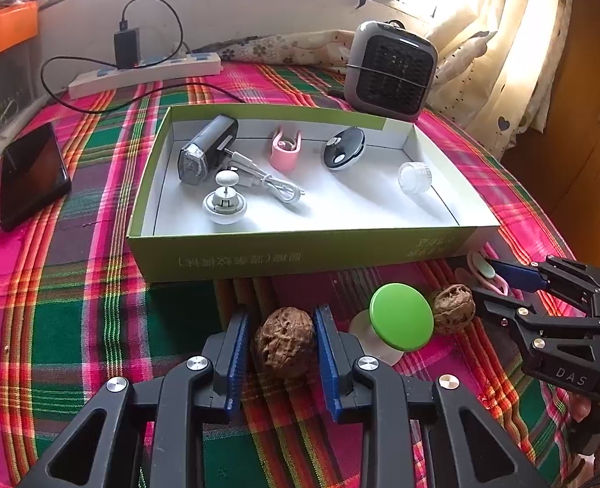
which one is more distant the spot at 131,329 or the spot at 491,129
The spot at 491,129.
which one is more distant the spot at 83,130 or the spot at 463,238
The spot at 83,130.
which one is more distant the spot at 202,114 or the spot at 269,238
The spot at 202,114.
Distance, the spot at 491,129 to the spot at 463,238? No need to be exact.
Approx. 0.86 metres.
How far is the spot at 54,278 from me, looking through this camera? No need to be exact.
Approx. 0.11 metres.
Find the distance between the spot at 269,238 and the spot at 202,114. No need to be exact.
Approx. 0.15 metres.
